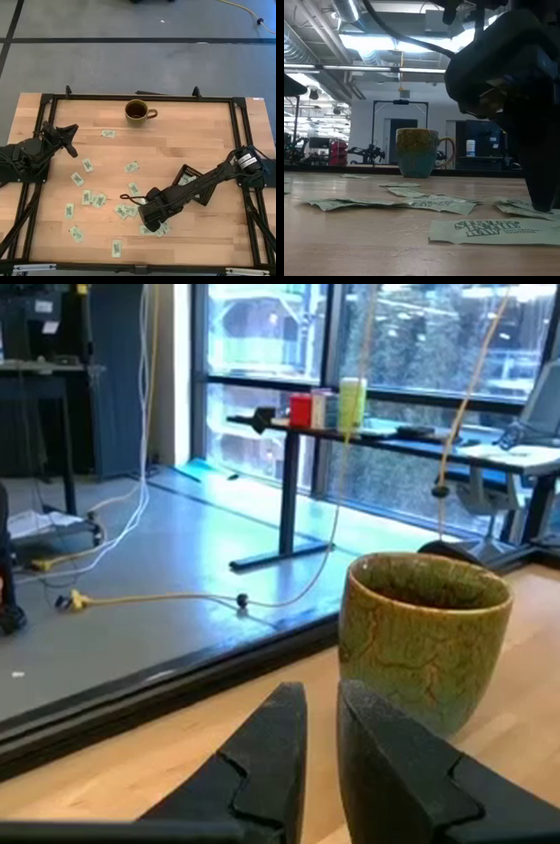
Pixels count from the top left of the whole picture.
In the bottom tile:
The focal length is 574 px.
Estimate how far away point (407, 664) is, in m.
0.328
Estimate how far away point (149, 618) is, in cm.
266.9
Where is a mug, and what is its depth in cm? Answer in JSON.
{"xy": [426, 640], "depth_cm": 31.8}
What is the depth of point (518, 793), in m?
0.064
